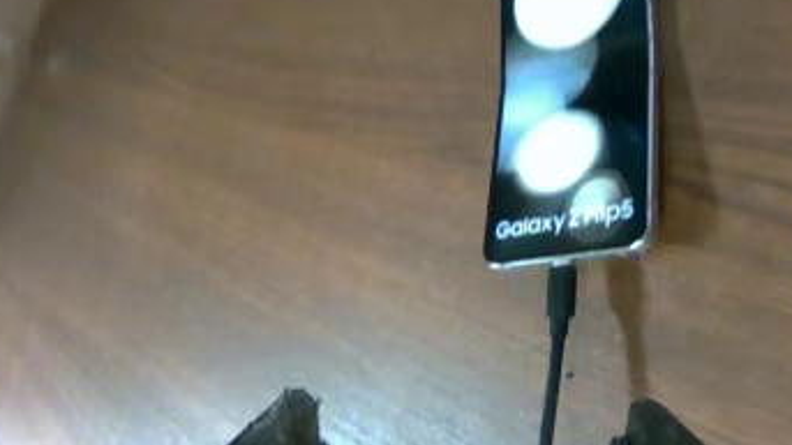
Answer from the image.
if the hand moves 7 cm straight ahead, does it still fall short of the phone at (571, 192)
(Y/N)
Y.
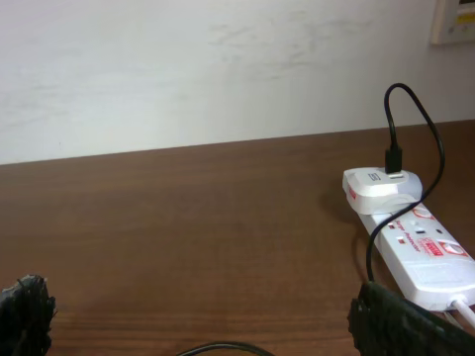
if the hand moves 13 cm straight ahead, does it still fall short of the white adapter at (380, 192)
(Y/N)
Y.
